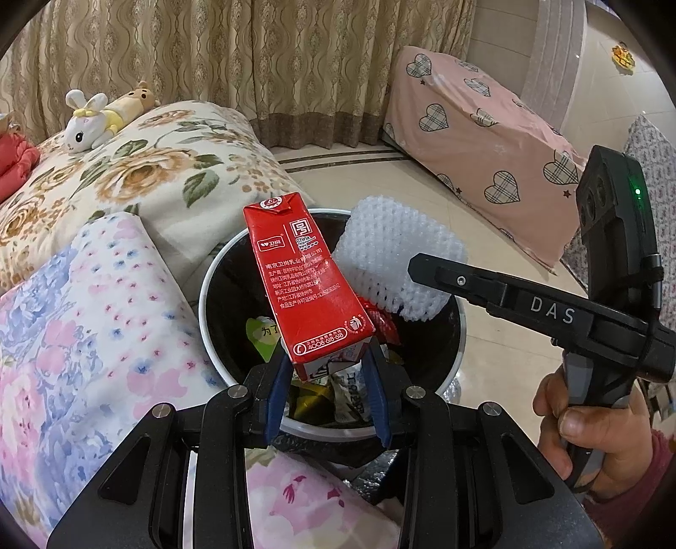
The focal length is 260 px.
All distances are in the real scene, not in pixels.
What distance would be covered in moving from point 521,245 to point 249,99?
66.91 inches

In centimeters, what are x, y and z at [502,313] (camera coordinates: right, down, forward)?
(7.3, 1.5, 8.8)

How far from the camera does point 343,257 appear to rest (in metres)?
0.16

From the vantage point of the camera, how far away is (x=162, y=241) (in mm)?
329

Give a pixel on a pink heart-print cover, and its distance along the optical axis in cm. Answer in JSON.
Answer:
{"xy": [486, 139], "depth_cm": 103.1}

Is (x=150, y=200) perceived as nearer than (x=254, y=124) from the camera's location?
Yes

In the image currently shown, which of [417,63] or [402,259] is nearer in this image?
[402,259]

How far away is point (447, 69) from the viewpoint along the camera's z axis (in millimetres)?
1100

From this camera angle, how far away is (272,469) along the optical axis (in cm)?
12.8

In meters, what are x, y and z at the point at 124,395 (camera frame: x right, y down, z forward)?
(-0.153, 0.090, 0.139)

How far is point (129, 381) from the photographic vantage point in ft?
0.48

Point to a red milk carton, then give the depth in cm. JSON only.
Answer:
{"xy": [306, 275], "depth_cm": 10.2}

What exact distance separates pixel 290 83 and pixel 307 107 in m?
0.21

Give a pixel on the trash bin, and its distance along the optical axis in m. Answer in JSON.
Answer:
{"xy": [207, 313], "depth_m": 0.161}

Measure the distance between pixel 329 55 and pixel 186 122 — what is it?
119.8 cm

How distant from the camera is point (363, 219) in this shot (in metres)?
0.16

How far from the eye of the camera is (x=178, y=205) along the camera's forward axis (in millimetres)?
330

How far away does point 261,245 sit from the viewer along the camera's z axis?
11.1 centimetres

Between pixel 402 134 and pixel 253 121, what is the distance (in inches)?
37.91

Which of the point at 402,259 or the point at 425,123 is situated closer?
the point at 402,259
